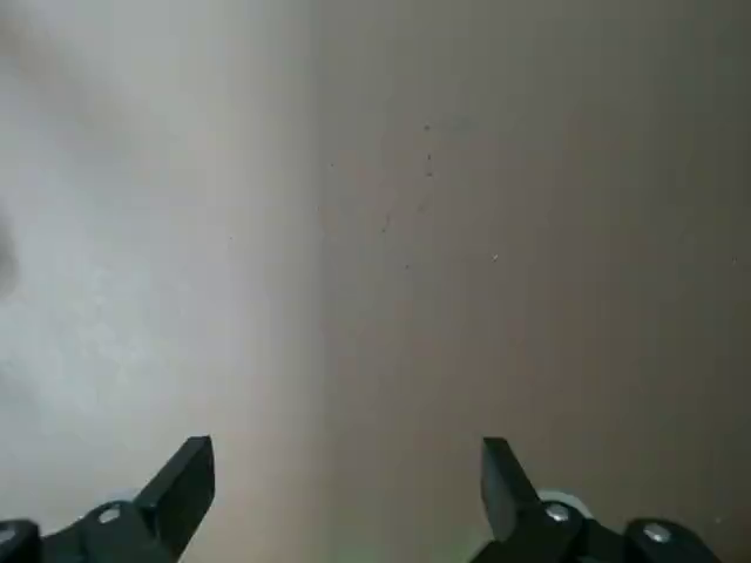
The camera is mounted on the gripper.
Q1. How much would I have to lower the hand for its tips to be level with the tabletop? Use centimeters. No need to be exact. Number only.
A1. 43

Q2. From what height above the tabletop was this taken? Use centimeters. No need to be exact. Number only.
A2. 57

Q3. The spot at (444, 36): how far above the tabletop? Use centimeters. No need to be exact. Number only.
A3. 0

